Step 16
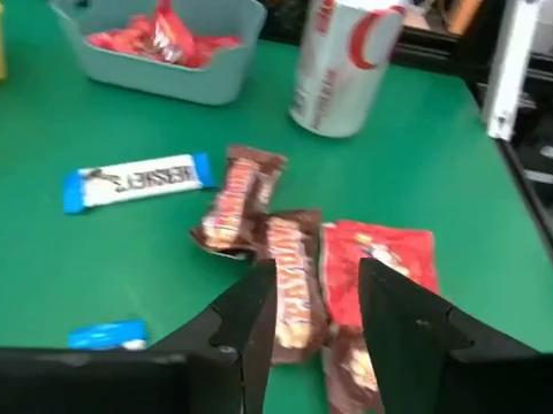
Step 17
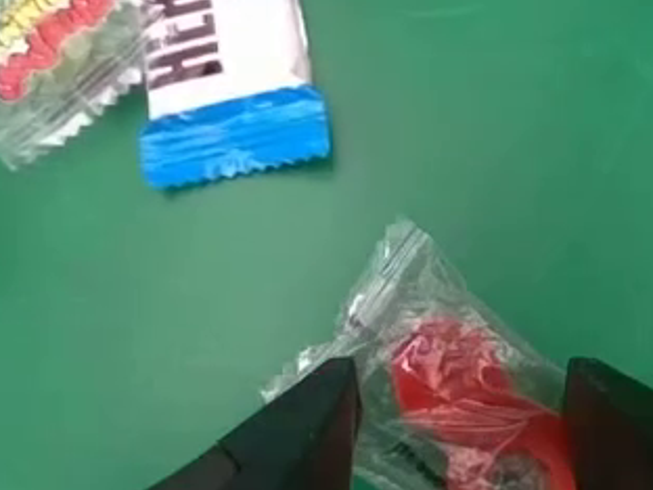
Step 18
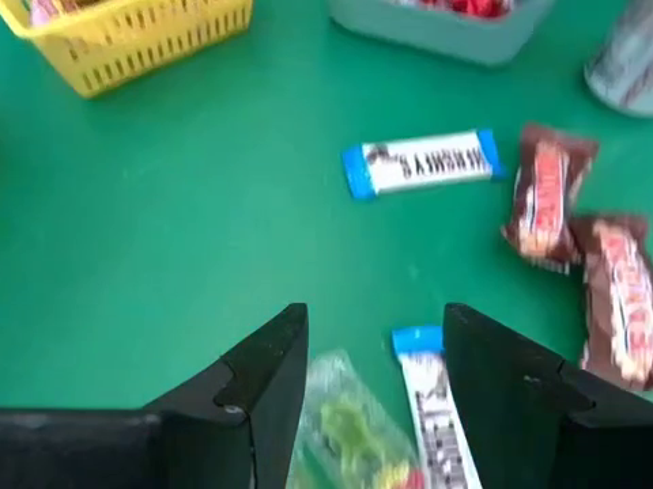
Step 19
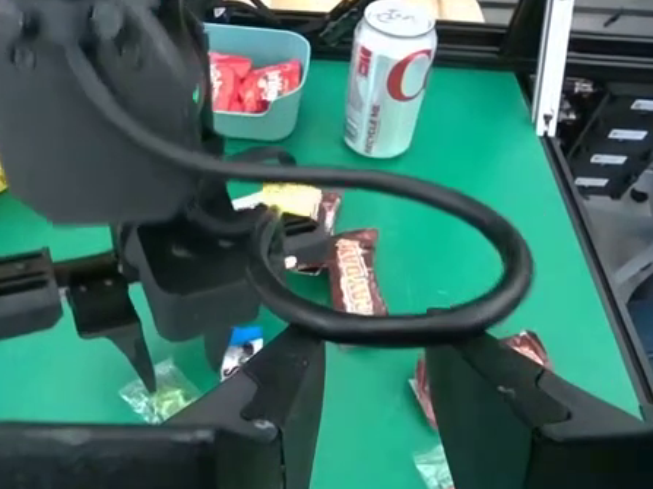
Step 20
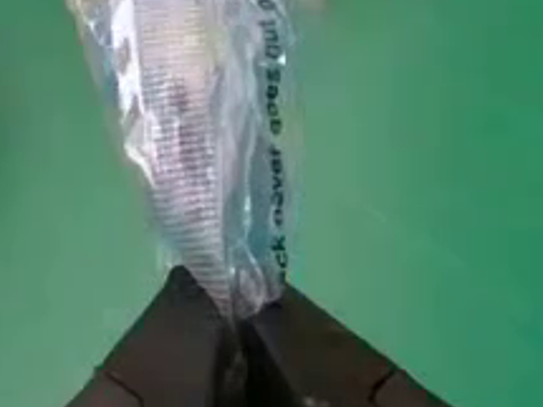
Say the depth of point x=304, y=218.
The depth is 246 mm.
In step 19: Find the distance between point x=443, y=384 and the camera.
It's 90 mm away.
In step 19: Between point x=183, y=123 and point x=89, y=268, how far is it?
Best guess: 127 mm.
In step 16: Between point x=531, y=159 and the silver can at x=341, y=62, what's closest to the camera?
Should be the silver can at x=341, y=62.
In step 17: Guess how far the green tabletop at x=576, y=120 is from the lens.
Looks like 119 mm.
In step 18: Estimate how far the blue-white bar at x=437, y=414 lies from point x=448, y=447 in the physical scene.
approx 14 mm
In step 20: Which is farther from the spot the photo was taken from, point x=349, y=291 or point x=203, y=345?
Point x=349, y=291 is deeper.
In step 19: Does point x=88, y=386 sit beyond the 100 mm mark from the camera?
Yes.
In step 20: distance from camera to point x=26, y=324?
Around 221 mm.
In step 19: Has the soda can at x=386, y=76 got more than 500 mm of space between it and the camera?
No.
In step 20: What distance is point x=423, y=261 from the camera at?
The depth is 243 mm.
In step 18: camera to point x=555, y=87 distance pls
Depth: 305 mm.
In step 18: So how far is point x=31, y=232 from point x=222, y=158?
Straight line: 108 mm.
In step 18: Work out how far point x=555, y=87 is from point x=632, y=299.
Straight line: 171 mm.
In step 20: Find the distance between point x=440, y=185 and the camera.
It's about 255 mm away.
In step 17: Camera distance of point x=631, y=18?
I'd estimate 122 mm.
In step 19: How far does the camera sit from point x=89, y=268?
I'd estimate 233 mm.
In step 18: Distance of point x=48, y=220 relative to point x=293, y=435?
207 mm or so.
